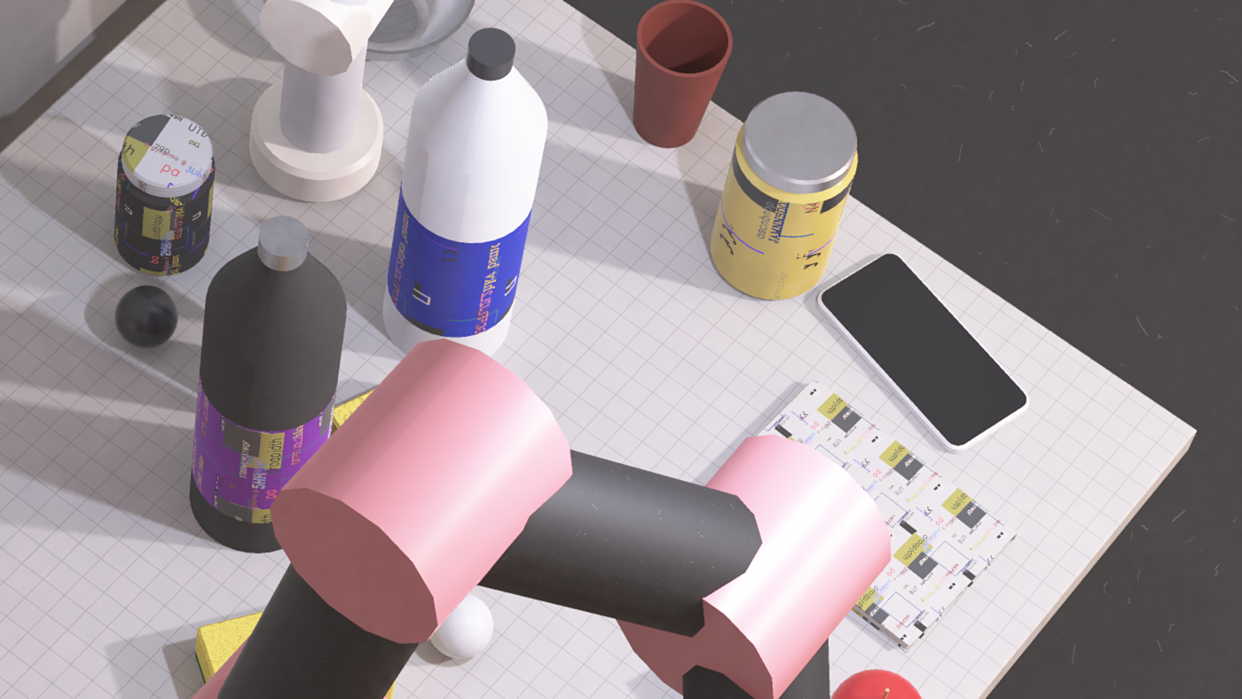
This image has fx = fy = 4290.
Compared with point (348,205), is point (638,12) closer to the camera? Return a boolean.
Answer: false
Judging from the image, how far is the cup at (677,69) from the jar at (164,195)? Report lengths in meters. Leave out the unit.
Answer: 0.41
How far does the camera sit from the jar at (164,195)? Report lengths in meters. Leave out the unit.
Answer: 2.86
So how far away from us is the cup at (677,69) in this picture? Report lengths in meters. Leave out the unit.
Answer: 3.06
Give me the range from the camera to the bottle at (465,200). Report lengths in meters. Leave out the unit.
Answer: 2.76
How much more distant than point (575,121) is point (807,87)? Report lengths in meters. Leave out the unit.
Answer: 0.95
